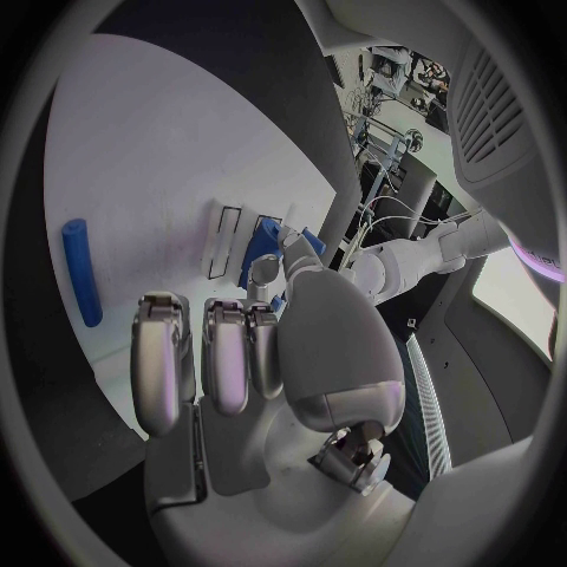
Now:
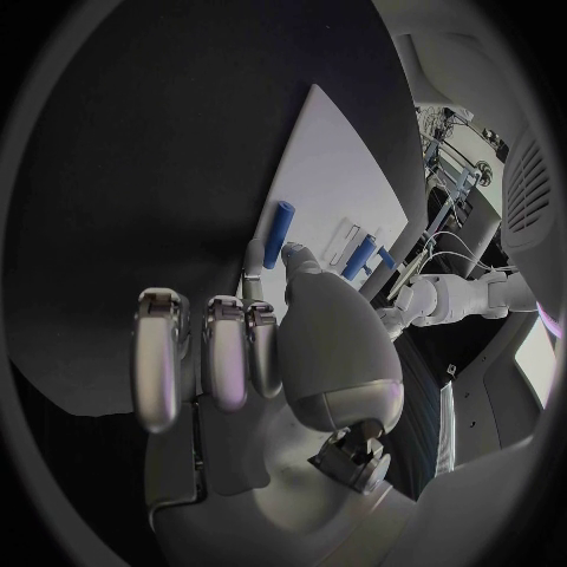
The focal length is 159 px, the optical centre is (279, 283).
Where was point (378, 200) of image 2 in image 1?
[275, 163]
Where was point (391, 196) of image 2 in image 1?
[299, 158]
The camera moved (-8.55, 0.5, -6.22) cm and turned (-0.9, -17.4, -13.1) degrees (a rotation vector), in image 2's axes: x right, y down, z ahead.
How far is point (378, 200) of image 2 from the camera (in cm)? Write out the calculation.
Match in image 1: (275, 163)
Lens distortion: too large to triangulate
Depth by eye ≈ 19.7 cm
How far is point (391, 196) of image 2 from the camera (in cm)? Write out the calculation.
Match in image 1: (299, 158)
Lens distortion: too large to triangulate
Depth by eye ≈ 21.1 cm
